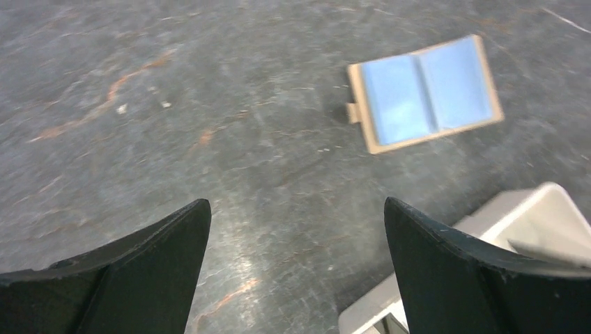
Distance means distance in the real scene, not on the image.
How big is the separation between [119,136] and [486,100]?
405 millimetres

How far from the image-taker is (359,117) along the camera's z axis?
0.341m

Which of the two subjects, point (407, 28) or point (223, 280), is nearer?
point (223, 280)

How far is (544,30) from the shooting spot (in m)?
0.370

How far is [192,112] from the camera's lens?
33.3 centimetres

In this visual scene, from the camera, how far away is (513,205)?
0.973 feet

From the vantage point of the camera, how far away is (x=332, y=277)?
0.334 metres

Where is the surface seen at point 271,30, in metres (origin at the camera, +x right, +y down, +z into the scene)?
(-0.033, -0.157, 0.345)

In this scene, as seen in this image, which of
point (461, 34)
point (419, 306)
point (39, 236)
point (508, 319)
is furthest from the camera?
point (461, 34)

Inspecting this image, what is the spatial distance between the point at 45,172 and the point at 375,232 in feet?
1.195

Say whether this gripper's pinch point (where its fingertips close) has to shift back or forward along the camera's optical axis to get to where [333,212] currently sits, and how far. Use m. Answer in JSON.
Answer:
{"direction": "forward", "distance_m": 0.189}

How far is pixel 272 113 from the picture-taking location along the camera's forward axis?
0.339 metres

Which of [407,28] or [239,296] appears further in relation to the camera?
[407,28]

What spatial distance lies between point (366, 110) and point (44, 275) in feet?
1.041

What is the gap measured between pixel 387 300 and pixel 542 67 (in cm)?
33.8

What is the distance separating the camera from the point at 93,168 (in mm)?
322

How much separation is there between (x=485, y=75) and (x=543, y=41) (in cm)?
11.4

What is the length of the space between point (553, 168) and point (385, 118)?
0.219 m

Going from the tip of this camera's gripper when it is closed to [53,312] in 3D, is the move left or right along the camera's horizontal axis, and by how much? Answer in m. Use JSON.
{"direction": "left", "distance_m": 0.043}

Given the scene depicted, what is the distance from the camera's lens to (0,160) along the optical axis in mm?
316

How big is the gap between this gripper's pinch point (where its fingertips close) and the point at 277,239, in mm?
194

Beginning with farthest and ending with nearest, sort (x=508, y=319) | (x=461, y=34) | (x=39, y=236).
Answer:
(x=461, y=34), (x=39, y=236), (x=508, y=319)

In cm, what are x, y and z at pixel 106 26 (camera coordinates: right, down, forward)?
(-21.5, -15.7, 33.2)

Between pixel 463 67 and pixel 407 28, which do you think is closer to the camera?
pixel 463 67

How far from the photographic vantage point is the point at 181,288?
0.111 m

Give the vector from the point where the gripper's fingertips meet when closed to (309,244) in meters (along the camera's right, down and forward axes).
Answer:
(0.012, 0.066, 0.185)

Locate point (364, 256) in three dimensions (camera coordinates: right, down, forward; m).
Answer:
(0.072, 0.099, 0.338)
